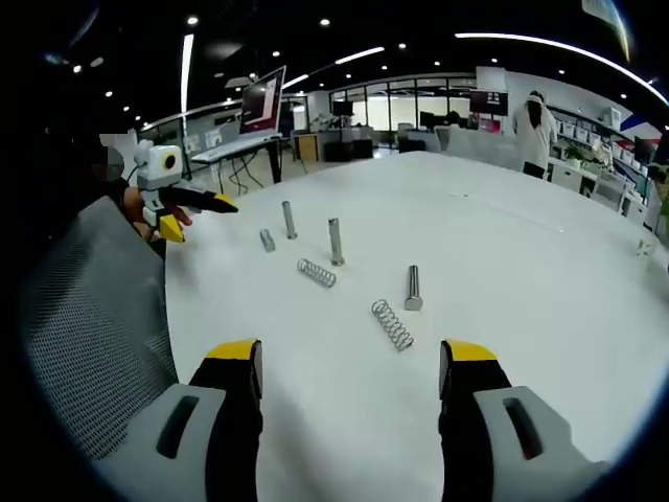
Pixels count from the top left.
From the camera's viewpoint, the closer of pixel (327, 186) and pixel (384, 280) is pixel (384, 280).
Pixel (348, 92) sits 4937 mm from the camera.
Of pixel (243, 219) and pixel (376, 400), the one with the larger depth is pixel (243, 219).
